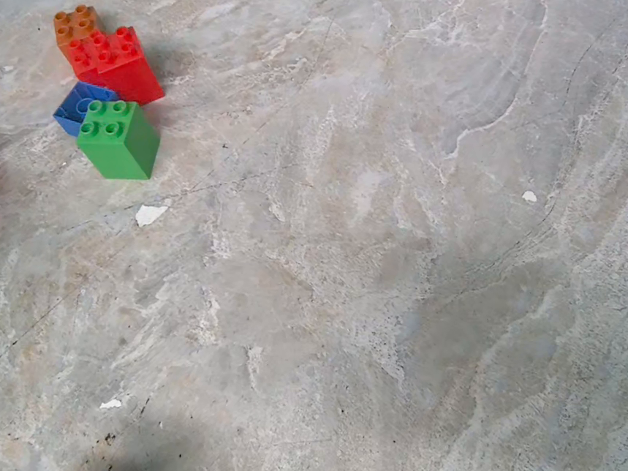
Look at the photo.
closer to camera (pixel (626, 53) vs pixel (354, 294)) - pixel (354, 294)
pixel (252, 85) camera distance - 0.376 meters
closest between pixel (387, 465) and pixel (142, 82) - pixel (387, 465)
pixel (327, 85)–pixel (626, 53) distance - 0.227 meters
distance between pixel (142, 82) and pixel (362, 95) - 0.159 meters
